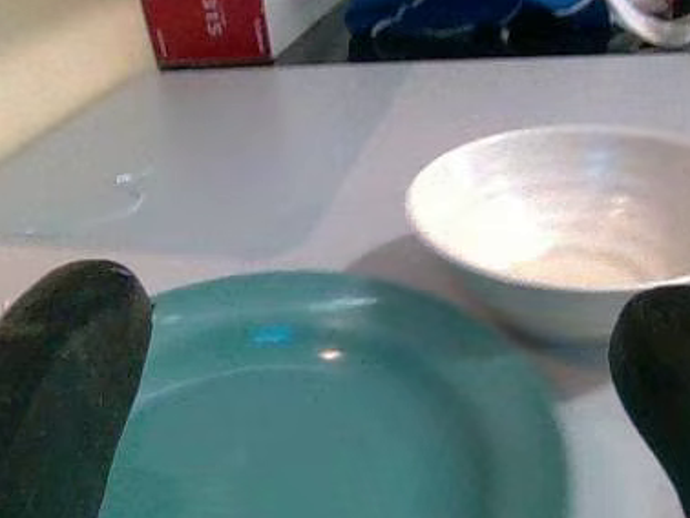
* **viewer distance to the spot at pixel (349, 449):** 0.279 m
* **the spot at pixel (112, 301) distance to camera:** 0.086 m
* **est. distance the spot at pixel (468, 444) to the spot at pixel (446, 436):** 0.010 m
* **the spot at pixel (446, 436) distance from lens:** 0.274 m
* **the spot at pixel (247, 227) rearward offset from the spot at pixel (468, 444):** 0.197 m
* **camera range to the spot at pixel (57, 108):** 0.704 m
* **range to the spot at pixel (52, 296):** 0.082 m
